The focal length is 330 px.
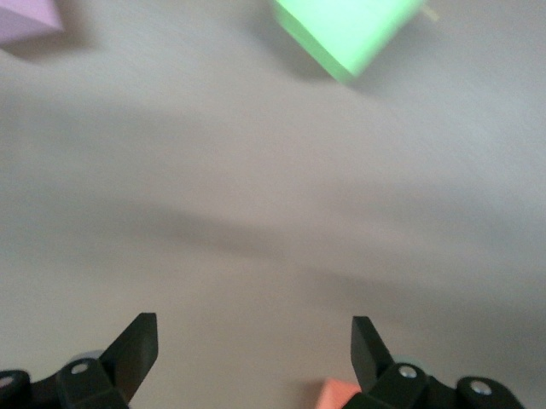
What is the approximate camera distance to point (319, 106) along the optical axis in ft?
0.841

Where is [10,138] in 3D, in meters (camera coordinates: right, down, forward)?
(-0.223, -0.059, 0.276)

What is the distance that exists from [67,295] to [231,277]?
0.527 ft

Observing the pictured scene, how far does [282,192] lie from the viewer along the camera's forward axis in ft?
0.904

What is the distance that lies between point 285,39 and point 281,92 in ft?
0.124

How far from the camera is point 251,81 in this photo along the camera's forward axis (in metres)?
0.254

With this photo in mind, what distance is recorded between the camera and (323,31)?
0.618 ft

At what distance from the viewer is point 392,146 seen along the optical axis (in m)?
0.261

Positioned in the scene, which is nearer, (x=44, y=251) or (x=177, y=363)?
(x=44, y=251)

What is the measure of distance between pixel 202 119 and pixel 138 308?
0.614 feet

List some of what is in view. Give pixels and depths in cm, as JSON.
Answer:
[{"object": "green block", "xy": [345, 30], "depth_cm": 18.8}]

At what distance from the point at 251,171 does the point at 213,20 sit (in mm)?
116

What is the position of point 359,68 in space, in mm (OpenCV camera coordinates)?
(63, -105, 247)

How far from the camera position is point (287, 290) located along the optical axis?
299 mm

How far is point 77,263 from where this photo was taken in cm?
30.4

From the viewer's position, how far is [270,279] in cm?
29.7

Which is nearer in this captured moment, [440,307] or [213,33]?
[213,33]

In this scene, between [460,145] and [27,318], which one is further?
[27,318]
